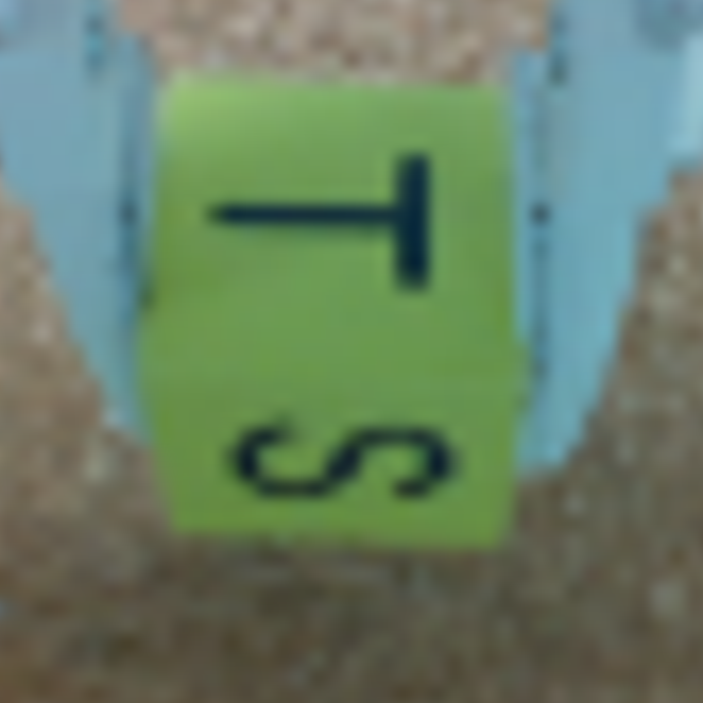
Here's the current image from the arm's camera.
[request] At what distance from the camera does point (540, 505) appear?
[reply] approximately 22cm
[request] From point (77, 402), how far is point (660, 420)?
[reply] approximately 7cm
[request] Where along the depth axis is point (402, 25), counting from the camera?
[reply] approximately 26cm
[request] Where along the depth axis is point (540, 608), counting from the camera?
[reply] approximately 22cm
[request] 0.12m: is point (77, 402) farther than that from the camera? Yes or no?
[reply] yes
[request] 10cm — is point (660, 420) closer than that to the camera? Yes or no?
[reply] no
